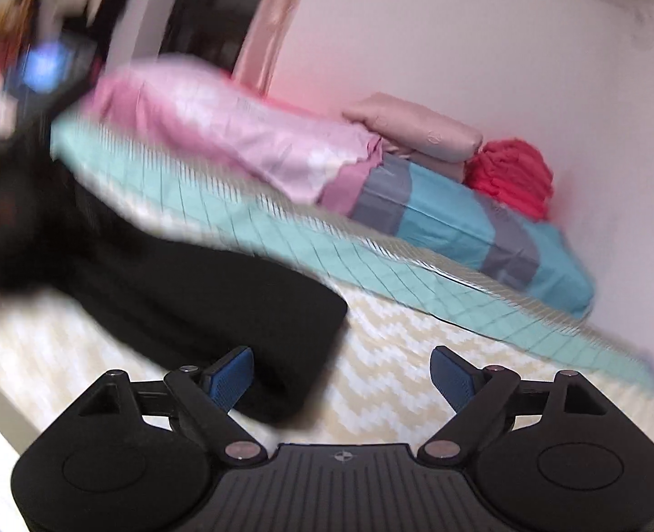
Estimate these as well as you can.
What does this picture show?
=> A black gripper reaches in over a cream and teal patterned cloth, with a blurry dark object on the left and pink, blue and red bedding piled up against a pale wall behind.
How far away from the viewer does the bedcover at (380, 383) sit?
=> 9.7 inches or so.
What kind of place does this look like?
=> It looks like a bedroom, with the camera close to a patterned bed cover.
